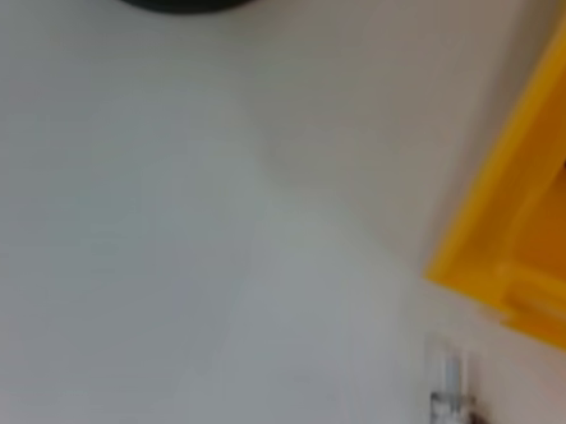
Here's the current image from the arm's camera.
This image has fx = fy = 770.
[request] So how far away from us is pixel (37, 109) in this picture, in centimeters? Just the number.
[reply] 21.1
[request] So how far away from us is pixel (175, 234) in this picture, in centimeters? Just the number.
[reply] 20.6
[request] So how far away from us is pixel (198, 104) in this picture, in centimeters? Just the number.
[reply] 21.0
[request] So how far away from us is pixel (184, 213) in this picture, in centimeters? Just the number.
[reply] 20.6
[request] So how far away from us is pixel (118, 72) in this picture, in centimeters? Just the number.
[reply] 21.2
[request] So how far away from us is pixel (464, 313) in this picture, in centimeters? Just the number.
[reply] 20.0
